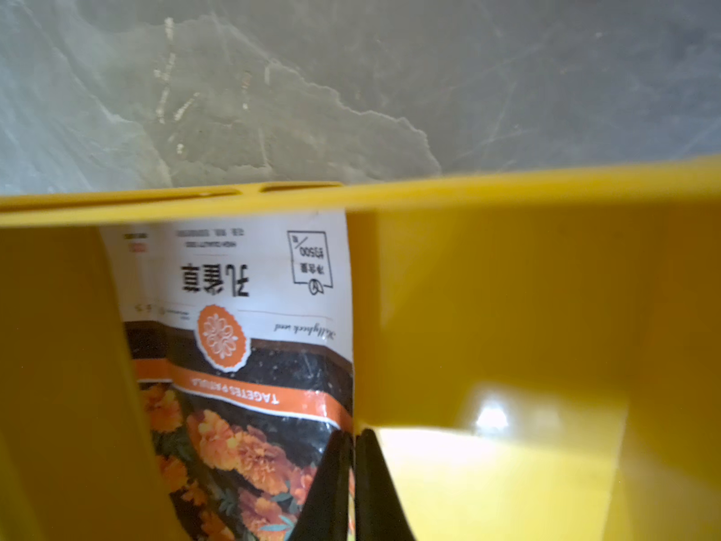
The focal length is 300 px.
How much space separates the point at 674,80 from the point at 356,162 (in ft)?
0.400

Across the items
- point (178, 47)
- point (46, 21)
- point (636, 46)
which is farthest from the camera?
point (46, 21)

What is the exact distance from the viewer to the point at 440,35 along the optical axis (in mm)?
134

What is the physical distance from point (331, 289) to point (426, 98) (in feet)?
0.311

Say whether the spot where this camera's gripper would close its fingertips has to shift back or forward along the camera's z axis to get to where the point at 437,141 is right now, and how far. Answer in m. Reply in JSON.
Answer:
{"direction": "forward", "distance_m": 0.050}

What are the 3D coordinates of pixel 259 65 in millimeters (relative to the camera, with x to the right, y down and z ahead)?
(-58, -109, 170)

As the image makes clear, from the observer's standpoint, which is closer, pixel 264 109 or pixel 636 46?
pixel 636 46

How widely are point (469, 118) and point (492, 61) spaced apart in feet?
0.068

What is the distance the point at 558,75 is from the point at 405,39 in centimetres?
6.4

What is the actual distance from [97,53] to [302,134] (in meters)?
0.193

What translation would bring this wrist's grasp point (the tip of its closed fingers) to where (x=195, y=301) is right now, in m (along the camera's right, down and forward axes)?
(-0.068, -0.038, 0.035)

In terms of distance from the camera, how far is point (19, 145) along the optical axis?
0.990ft

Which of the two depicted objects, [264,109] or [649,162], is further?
[264,109]

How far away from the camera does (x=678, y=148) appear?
0.115 meters

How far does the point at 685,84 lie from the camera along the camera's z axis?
0.110 m

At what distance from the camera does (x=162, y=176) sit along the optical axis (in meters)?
0.226

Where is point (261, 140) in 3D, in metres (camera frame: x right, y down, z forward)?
(-0.061, -0.074, 0.182)

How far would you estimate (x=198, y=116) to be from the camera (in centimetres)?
19.7

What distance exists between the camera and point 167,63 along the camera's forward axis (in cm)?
19.6

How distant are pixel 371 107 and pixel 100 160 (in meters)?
0.253

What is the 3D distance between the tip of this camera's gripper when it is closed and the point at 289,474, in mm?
56

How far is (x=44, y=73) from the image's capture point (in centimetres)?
25.3

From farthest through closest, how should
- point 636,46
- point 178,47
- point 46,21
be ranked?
1. point 46,21
2. point 178,47
3. point 636,46

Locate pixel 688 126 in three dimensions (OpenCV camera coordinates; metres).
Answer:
(0.114, -0.047, 0.112)

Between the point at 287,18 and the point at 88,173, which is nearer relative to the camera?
the point at 287,18

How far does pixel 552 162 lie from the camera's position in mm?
130

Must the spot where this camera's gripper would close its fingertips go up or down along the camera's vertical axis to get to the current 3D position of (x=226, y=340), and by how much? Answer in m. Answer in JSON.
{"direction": "up", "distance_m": 0.023}
